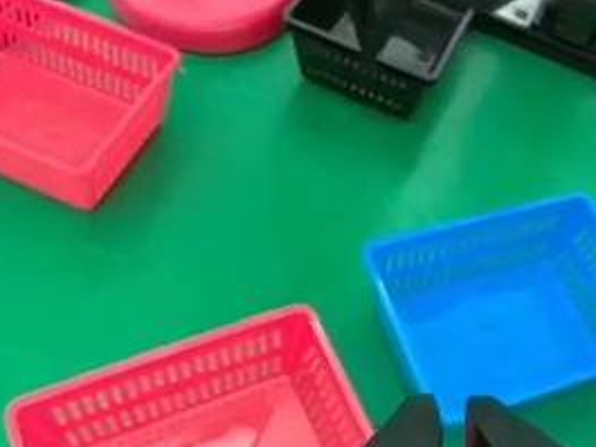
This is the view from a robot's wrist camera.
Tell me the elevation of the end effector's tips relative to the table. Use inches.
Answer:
around 11.4 inches
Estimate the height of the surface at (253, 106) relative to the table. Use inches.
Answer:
around 0.0 inches
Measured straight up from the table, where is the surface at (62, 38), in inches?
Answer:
around 1.4 inches
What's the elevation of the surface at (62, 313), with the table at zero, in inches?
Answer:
around 0.0 inches
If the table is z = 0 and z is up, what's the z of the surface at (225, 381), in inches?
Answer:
around 0.7 inches
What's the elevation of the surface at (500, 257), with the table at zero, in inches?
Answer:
around 0.7 inches
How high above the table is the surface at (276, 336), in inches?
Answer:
around 1.7 inches
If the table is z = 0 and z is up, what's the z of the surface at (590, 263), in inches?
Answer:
around 1.4 inches
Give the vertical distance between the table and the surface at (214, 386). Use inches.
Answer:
around 0.6 inches
